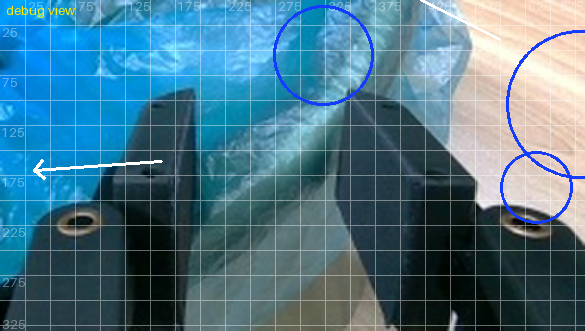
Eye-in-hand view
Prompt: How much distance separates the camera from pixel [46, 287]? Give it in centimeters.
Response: about 5.5 cm

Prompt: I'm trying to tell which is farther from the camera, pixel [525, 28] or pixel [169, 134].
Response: pixel [525, 28]

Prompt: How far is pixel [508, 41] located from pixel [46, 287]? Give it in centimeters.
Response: about 36.3 cm

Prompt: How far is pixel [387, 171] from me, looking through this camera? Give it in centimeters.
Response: about 8.1 cm

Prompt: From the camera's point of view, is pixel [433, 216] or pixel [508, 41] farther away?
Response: pixel [508, 41]

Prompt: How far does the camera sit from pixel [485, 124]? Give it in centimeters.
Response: about 33.7 cm

